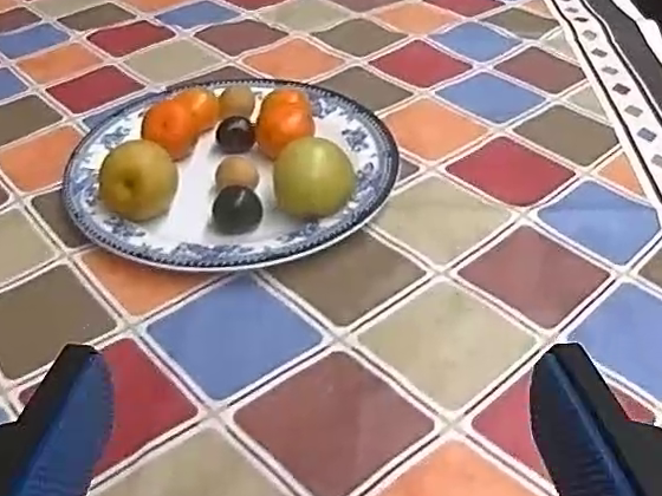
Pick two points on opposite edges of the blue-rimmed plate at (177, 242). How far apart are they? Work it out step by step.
True size: about 21.4 cm
Edges: (65, 174), (396, 174)
Apparent size = 396 - 65 = 331 px
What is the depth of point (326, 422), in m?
0.314
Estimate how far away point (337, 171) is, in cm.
41.5
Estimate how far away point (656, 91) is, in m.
0.577
